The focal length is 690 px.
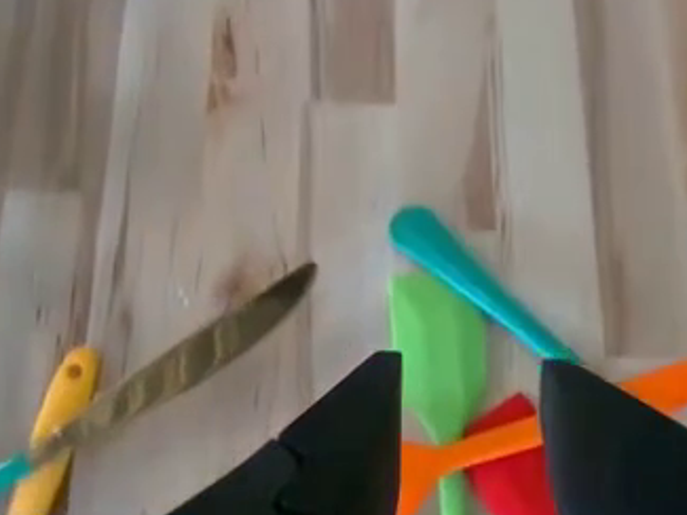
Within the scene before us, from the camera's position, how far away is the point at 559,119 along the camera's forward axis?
1.031 feet

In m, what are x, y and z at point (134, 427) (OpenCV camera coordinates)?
(-0.085, 0.070, 0.288)

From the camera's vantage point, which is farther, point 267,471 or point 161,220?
point 161,220

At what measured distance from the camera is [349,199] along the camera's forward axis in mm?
310

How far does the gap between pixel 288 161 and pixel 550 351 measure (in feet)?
0.47

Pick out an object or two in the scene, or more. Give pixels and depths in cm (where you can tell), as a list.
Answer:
- orange handle (656, 393)
- green spatula (438, 389): 27.6 cm

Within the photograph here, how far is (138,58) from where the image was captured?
0.34 m

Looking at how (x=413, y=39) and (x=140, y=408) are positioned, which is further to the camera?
(x=413, y=39)

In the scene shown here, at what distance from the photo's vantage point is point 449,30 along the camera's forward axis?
33.3 centimetres

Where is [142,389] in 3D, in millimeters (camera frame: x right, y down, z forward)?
(-80, 53, 282)

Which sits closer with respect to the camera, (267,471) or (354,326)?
(267,471)

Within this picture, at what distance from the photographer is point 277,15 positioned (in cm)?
34.2

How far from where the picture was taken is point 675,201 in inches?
11.74

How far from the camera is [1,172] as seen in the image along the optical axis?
327 millimetres

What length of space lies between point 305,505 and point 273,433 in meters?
0.23

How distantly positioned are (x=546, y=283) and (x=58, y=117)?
0.778 feet

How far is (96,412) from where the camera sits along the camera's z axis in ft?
0.91

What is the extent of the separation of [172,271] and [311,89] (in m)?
0.11
